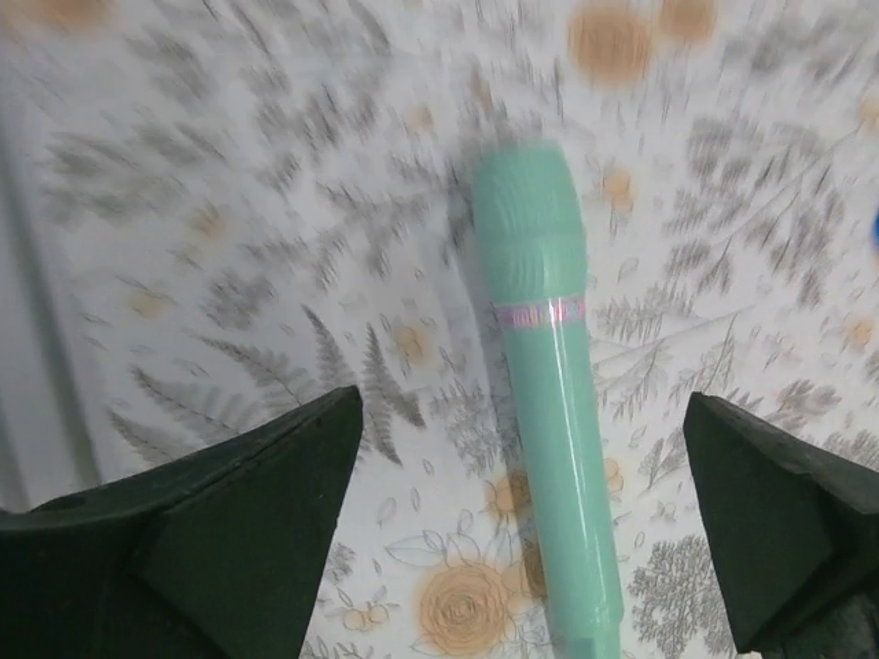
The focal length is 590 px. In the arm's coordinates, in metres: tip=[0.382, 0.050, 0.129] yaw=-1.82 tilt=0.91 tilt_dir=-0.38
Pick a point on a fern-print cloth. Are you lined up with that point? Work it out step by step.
Fern-print cloth: pixel (260, 131)
Spot straight below the gripper: (480, 386)
Error right in the picture ≈ -0.093 m
Error up in the picture ≈ 0.106 m
Picture right, in the arm's axes = (cos(yaw), sin(yaw)) = (cos(-1.82), sin(-1.82)) = (-0.247, -0.969)
Picture up, in the arm's axes = (-sin(yaw), cos(yaw)) = (0.969, -0.247)
Move = error right × picture right + error up × picture up = -0.093 × (-0.247, -0.969) + 0.106 × (0.969, -0.247) = (0.126, 0.064) m
New position = tip + move = (0.382, 0.050) + (0.126, 0.064) = (0.508, 0.114) m
Distance to move = √(0.126² + 0.064²) = 0.141 m
Lined up (within 0.02 m)? 0.141 ≥ 0.02, so no
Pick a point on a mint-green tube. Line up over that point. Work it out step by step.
Mint-green tube: pixel (530, 232)
Spot straight below the gripper: (480, 386)
Error right in the picture ≈ 0.015 m
Error up in the picture ≈ 0.059 m
Picture right, in the arm's axes = (cos(yaw), sin(yaw)) = (cos(-1.82), sin(-1.82)) = (-0.247, -0.969)
Picture up, in the arm's axes = (-sin(yaw), cos(yaw)) = (0.969, -0.247)
Move = error right × picture right + error up × picture up = 0.015 × (-0.247, -0.969) + 0.059 × (0.969, -0.247) = (0.053, -0.029) m
New position = tip + move = (0.382, 0.050) + (0.053, -0.029) = (0.435, 0.021) m
Distance to move = √(0.053² + (-0.029)²) = 0.060 m
Lined up before moving (within 0.02 m)? 0.060 ≥ 0.02, so no
